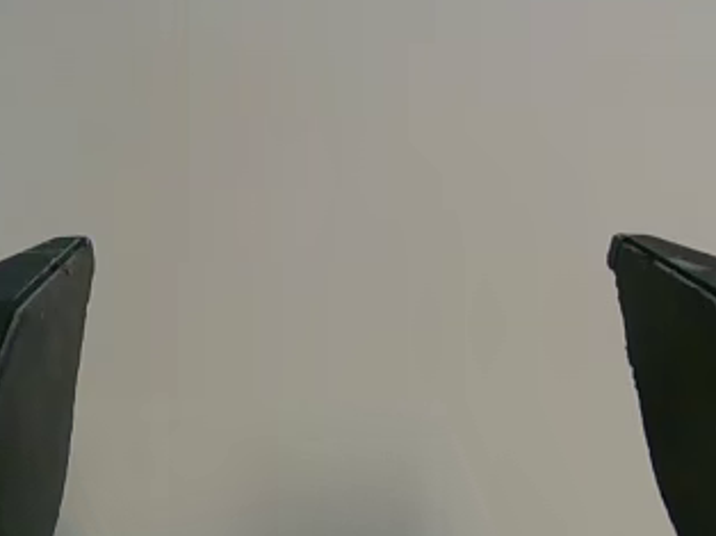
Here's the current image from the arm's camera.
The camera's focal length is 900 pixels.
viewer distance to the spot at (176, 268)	234 mm
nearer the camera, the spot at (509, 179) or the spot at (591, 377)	the spot at (591, 377)
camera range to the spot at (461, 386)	205 mm
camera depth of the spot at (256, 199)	246 mm
